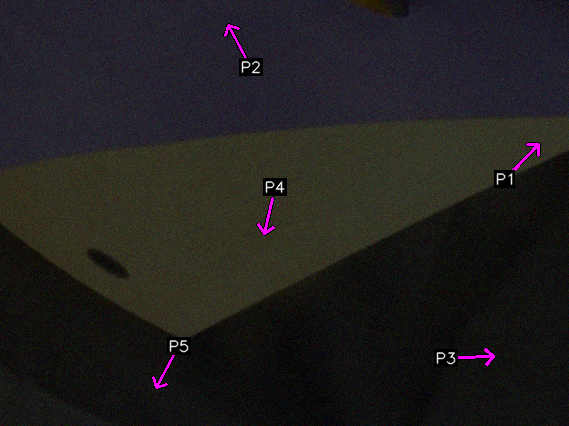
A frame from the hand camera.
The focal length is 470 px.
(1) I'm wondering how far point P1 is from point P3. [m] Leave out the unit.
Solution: 0.597
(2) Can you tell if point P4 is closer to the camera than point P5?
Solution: Yep.
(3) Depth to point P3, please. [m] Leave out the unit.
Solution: 0.647
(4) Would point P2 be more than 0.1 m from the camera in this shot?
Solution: Yep.
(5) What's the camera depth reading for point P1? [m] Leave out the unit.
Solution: 0.174
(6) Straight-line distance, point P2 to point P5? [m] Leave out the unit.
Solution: 0.634
